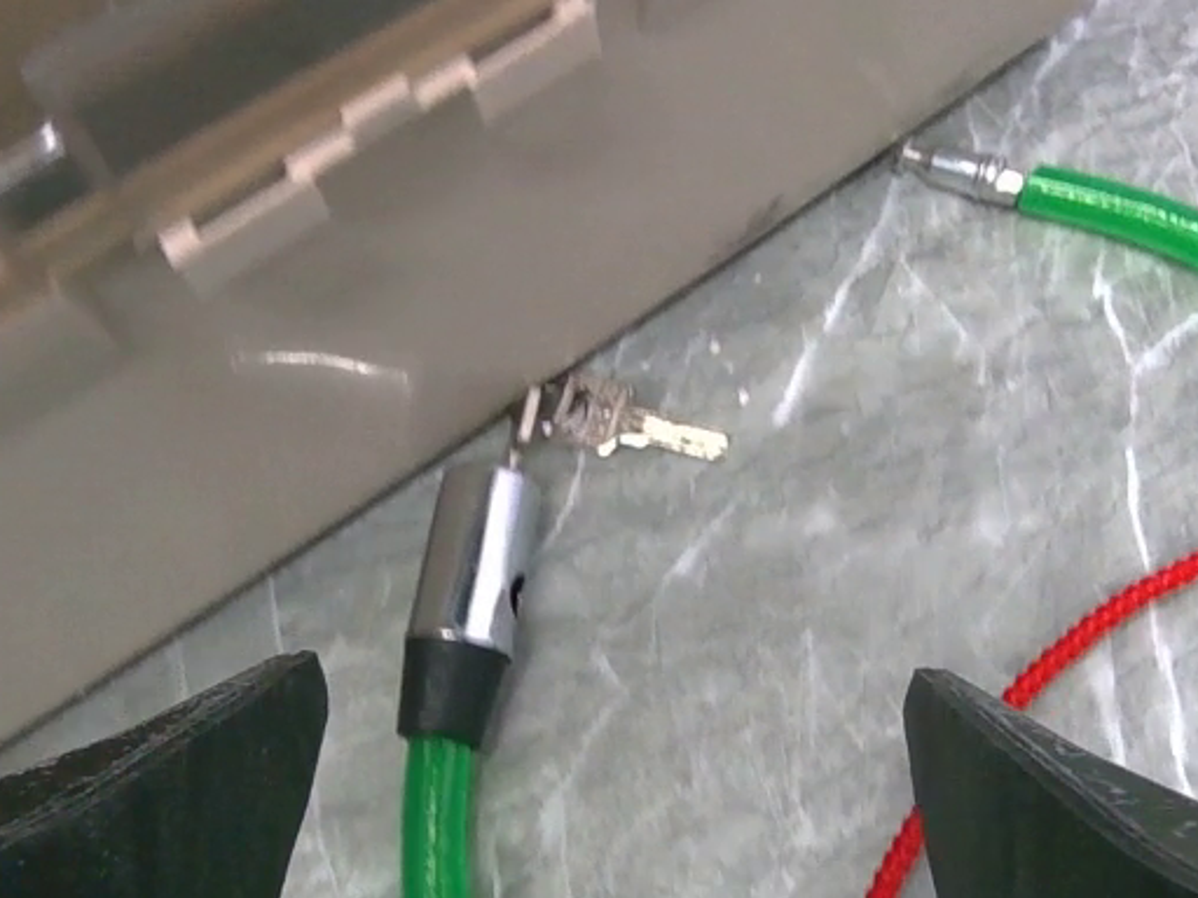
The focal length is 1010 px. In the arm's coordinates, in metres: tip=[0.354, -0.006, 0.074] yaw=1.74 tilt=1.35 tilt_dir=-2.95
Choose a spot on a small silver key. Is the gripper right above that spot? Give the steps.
Small silver key: at (579, 410)
Where the gripper would land: (653, 788)
Offset right in the image ~ -0.018 m
Offset up in the image ~ 0.087 m
Image right, in the arm's axes = (cos(yaw), sin(yaw)) = (cos(1.74), sin(1.74)) = (-0.168, 0.986)
Image up, in the arm's axes = (-sin(yaw), cos(yaw)) = (-0.986, -0.168)
Move = offset right * image right + offset up * image up = -0.018 * (-0.168, 0.986) + 0.087 * (-0.986, -0.168) = (-0.083, -0.032) m
Target = tip + move = (0.354, -0.006) + (-0.083, -0.032) = (0.271, -0.038) m
Length of the move = sqrt((-0.083)**2 + (-0.032)**2) = 0.089 m
Lined up (within 0.02 m)? 0.089 >= 0.02, so no
